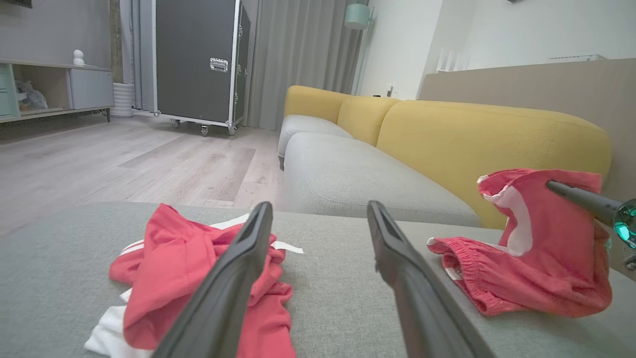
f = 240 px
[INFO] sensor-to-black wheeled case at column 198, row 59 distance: 218 centimetres
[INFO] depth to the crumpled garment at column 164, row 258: 20 centimetres
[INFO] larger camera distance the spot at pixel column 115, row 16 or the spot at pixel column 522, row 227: the spot at pixel column 115, row 16
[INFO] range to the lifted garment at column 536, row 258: 29 centimetres
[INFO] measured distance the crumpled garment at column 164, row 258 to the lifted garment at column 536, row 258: 41 centimetres
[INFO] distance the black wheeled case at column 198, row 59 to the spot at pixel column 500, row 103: 235 centimetres
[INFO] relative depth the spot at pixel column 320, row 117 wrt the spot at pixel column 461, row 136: 183 centimetres
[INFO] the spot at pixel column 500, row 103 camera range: 114 centimetres
